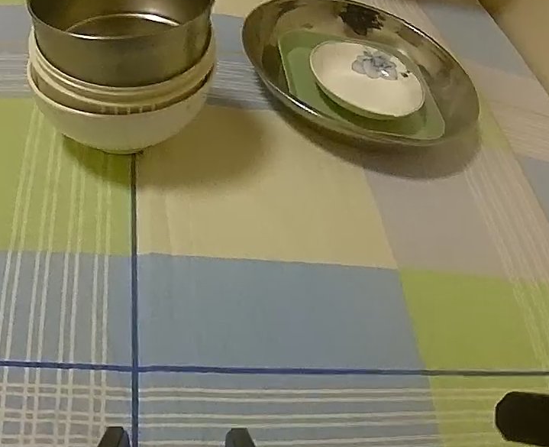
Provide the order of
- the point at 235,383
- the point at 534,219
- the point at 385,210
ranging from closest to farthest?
the point at 235,383 < the point at 385,210 < the point at 534,219

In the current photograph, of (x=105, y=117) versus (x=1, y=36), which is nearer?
(x=105, y=117)

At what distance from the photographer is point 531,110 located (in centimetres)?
57.9

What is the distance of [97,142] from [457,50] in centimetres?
44.7

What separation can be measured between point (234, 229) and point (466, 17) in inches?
19.89

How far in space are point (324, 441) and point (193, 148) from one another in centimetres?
22.6

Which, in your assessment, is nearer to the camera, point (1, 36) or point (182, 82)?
point (182, 82)

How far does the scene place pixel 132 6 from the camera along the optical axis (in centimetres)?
37.3

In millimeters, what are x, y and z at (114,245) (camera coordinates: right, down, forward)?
(-99, 13, 342)

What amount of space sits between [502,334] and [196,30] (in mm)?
282

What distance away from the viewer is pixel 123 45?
29.8 cm

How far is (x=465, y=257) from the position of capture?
16.08 inches

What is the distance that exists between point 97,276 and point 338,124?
0.696 ft

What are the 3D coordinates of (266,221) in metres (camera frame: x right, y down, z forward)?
(-0.006, -0.001, 0.382)

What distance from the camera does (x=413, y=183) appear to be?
1.461 ft

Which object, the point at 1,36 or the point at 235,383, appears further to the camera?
the point at 1,36

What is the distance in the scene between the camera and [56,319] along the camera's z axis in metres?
0.301

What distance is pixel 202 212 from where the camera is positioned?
0.374m

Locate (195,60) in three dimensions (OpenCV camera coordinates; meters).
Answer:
(-0.045, -0.100, 0.337)

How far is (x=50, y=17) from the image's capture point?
333 millimetres

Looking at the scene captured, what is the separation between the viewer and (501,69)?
0.619 meters

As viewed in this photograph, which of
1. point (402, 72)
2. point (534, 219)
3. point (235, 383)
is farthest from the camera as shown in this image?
point (402, 72)

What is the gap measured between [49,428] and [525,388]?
30.0cm
